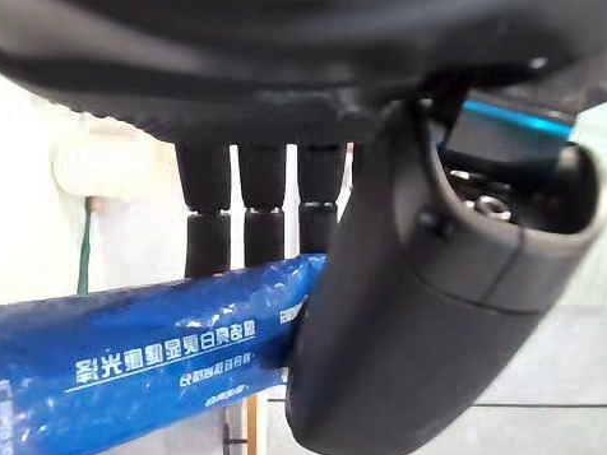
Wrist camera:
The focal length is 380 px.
The additional distance from the camera to the surface at column 199, row 152, beyond the surface at column 230, row 66, is 7 centimetres.
As the crow flies, the surface at column 213, row 231 to the surface at column 38, row 338 is 7 centimetres.
Of the surface at column 353, row 217 and the surface at column 213, row 231, the one with the larger depth is the surface at column 213, row 231.
The vector from the surface at column 230, row 66 to the surface at column 199, row 152 has a length of 7 centimetres.
The camera sees the surface at column 348, row 334 at a depth of 7 centimetres.
The surface at column 38, row 338 is at a depth of 7 centimetres.
In camera coordinates, the surface at column 429, row 358 has a depth of 6 centimetres.
The straight-line distance between the surface at column 348, row 334 and the surface at column 353, row 217 is 2 centimetres.
